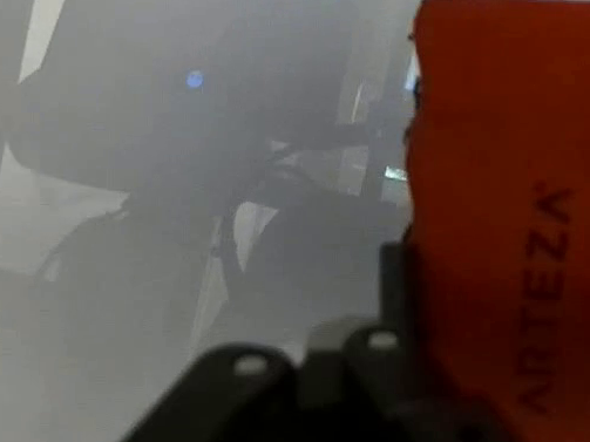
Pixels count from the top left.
[request] Can you tell me which is farther away, the eraser near [554, 103] or the point at [392, 82]?
[reply] point at [392, 82]
[request] What distance is the point at [307, 250] from the camera at in inches? Just the number.
[reply] 11.6
[request] Could you estimate how far the point at [272, 6] is from the camera in inches? Just the number.
[reply] 11.0
[request] Estimate how far from the lens the point at [65, 119] is. [inches] Just the number.
[reply] 11.4
[request] Give an estimate of the distance between the point at [307, 250] and the eraser near [554, 103]. [inches] Just the number.
[reply] 6.1
[request] So is the point at [243, 72] further from the camera than 30 in, would you say?
[reply] no
